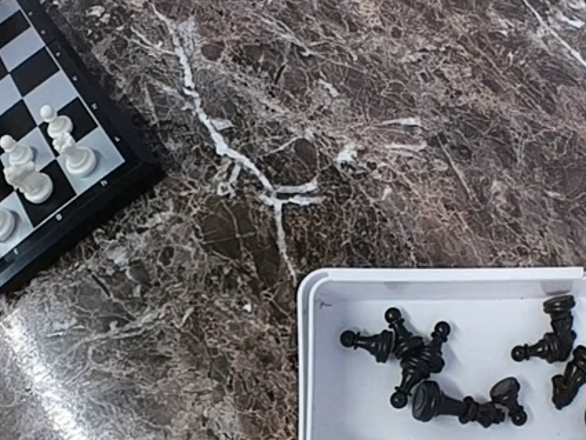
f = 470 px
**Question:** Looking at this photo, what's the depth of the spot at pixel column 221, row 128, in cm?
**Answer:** About 27.1 cm from the camera.

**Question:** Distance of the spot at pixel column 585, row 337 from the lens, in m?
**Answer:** Looks like 0.215 m.

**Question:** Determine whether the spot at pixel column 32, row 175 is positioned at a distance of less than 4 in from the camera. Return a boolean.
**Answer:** false

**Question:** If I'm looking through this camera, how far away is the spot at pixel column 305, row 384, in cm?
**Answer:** Close to 18.1 cm.

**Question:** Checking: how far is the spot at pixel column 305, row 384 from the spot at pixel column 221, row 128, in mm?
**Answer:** About 156 mm apart.

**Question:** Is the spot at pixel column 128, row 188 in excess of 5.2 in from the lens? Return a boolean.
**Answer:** true

